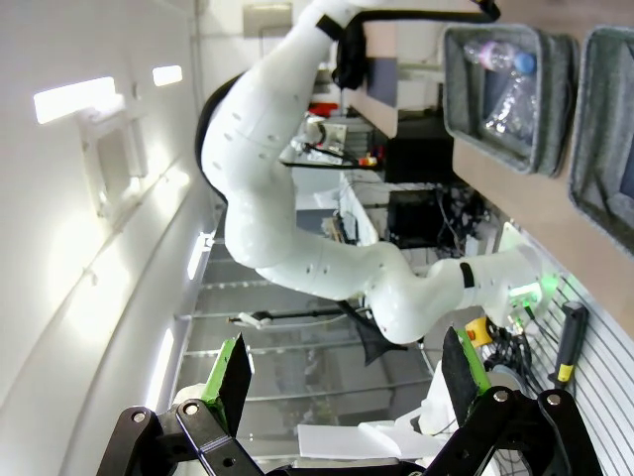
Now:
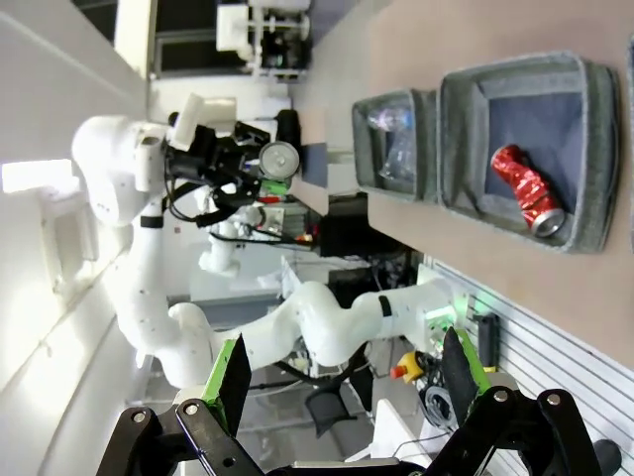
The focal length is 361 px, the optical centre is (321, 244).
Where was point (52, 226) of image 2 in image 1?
[94, 149]
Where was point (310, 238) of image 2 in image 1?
[374, 161]
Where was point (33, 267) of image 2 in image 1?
[75, 194]
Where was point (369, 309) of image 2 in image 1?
[449, 279]
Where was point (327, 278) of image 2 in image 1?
[388, 198]
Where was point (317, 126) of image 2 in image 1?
[387, 38]
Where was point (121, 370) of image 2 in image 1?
[170, 286]
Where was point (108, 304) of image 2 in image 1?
[158, 220]
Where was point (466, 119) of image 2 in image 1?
[610, 88]
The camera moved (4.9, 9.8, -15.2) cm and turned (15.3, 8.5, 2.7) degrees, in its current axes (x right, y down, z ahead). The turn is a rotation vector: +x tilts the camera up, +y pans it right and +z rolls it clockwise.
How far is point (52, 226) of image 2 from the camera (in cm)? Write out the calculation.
In image 1: (94, 149)
Lens distortion: too large to triangulate
Depth ≈ 212.7 cm
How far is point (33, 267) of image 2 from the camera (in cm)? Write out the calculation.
In image 1: (75, 194)
Lens distortion: too large to triangulate
Depth ≈ 181.0 cm
